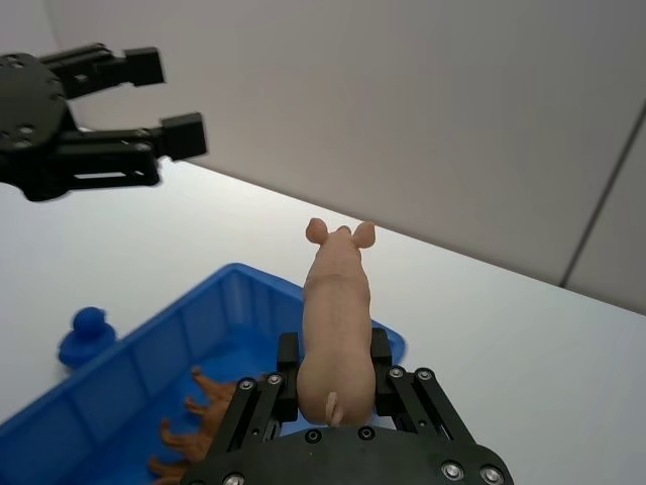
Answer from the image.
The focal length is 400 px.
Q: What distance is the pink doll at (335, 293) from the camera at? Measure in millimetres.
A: about 161 millimetres
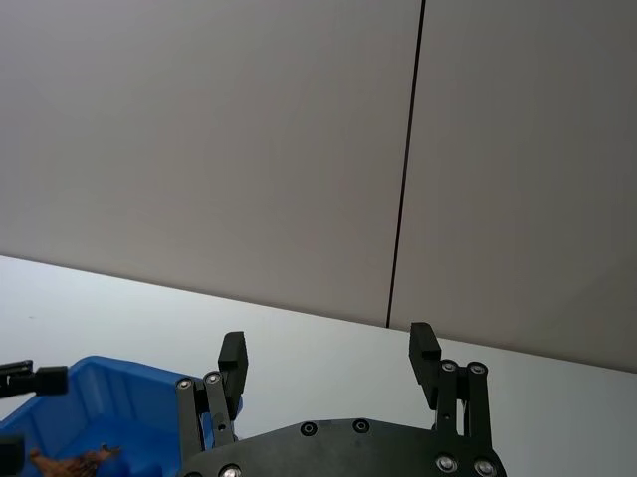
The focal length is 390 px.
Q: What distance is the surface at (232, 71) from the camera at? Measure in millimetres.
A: about 513 millimetres
